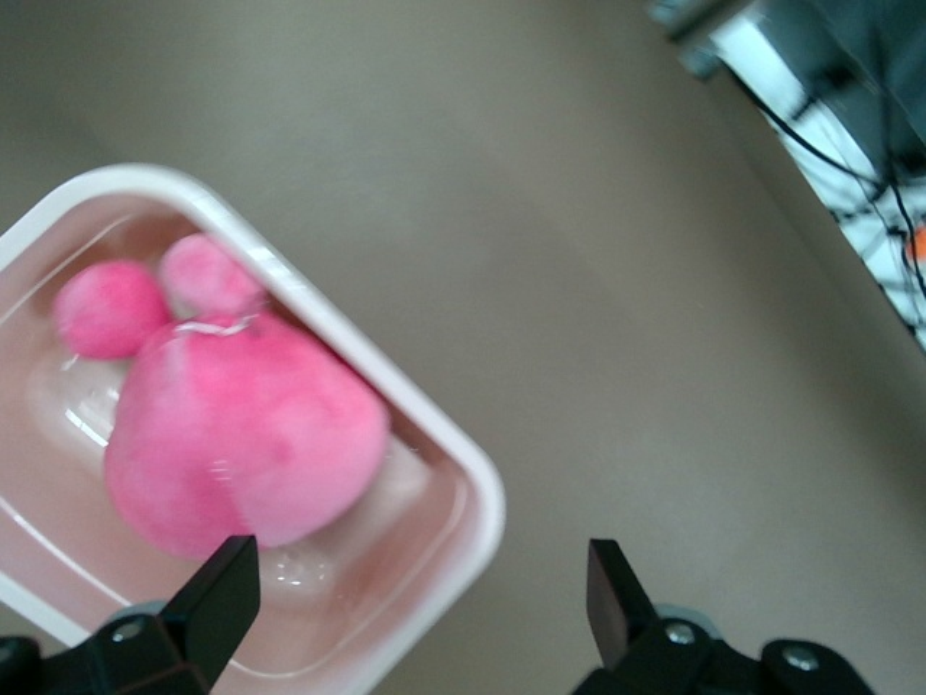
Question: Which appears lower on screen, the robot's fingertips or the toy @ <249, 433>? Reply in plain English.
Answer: In the image, the robot's fingertips appear lower than the toy @ <249, 433>.

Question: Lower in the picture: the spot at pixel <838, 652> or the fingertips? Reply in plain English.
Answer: In the picture, the spot at pixel <838, 652> appears lower than the fingertips.

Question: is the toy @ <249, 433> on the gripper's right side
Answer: No.

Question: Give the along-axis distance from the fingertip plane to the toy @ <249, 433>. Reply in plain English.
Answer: About 0.16 m, forward only.

